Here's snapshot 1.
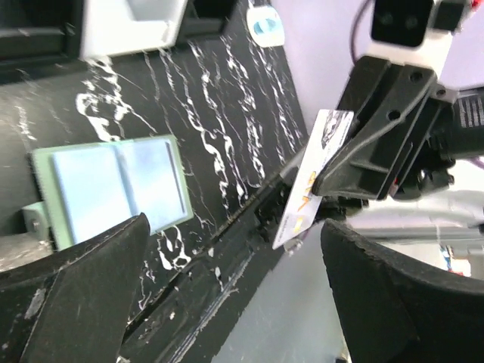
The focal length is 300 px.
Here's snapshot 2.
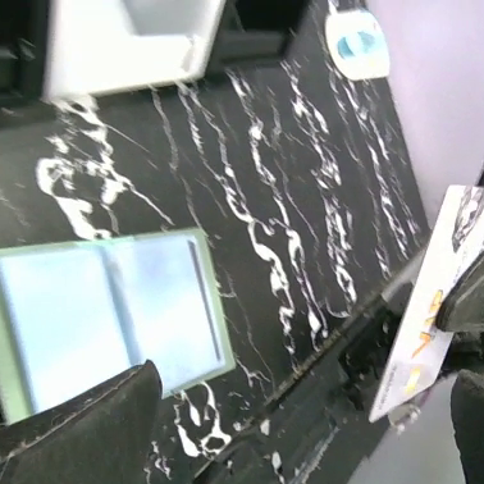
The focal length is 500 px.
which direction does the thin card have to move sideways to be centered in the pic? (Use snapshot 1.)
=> left
